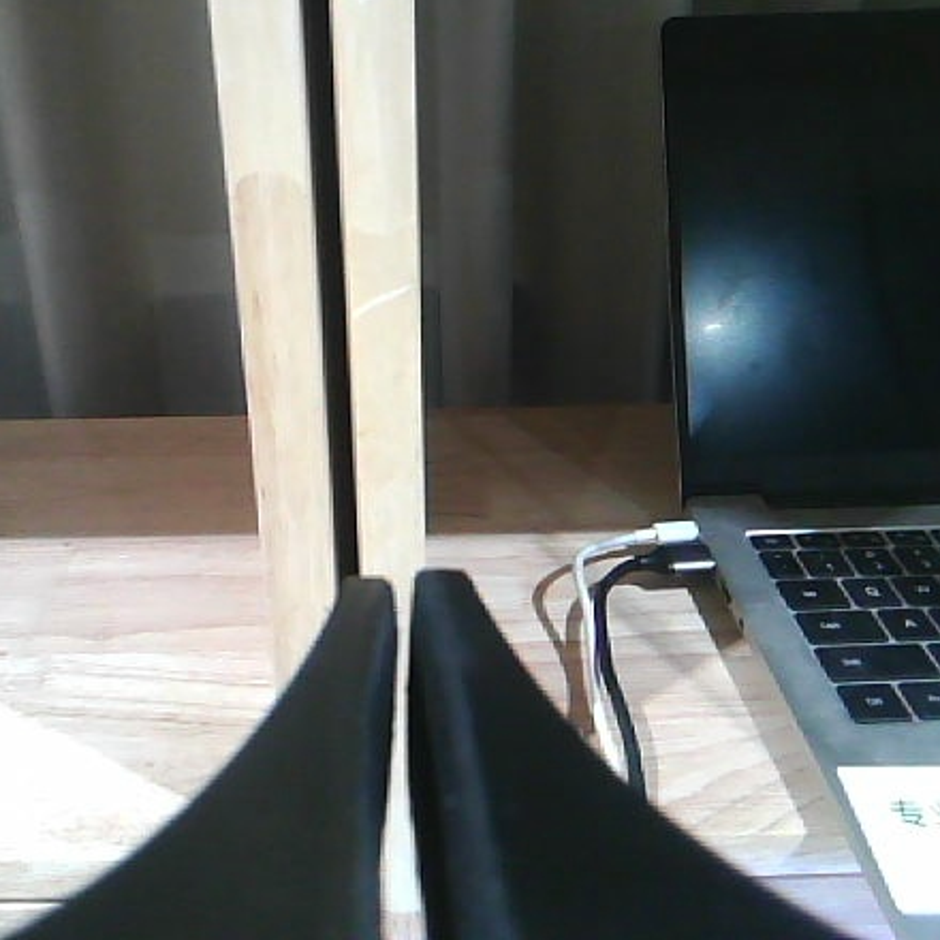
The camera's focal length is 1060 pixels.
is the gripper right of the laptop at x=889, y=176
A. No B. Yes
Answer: A. No
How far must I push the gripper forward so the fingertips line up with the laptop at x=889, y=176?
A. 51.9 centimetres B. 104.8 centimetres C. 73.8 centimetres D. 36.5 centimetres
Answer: D. 36.5 centimetres
